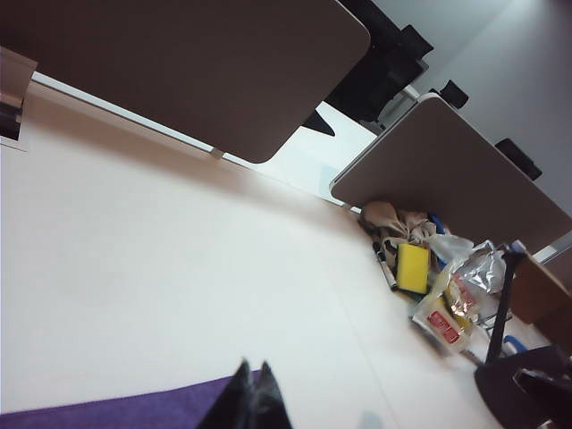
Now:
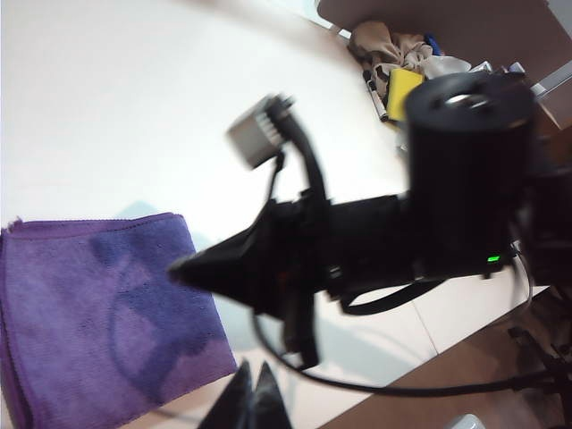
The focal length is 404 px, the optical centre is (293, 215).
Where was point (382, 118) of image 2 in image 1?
[393, 288]
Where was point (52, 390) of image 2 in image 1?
out of view
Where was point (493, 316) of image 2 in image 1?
out of view
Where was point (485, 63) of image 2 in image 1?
[487, 242]
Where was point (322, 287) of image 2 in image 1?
moved
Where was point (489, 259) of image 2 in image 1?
moved
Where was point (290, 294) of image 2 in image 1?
out of view
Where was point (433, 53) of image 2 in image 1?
[437, 230]
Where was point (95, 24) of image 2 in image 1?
[141, 218]
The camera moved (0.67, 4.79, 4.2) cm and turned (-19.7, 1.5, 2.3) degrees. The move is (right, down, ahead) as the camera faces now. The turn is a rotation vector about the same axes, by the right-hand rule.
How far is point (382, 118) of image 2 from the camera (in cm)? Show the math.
Same point in image 1: (393, 288)
Lens distortion: small
Corrected for the turn = (393, 288) rotated by (19.7, -1.5, -2.3) degrees = (382, 144)
Parallax in y = 144 - 118 = 26 px
Pixels from centre = 144 - 215 = -71 px
Depth = (focal length * move down - pixels from centre * move ahead) / parallax = (404 * 4.79 - (-71) * 4.2) / 26 = (1935.16 - (-298.2)) / 26 = 2233.36 / 26 = 85.9 cm
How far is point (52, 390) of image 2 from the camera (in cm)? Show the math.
Same point in image 1: out of view, so can't triangulate
Depth ≈ 25.3 cm
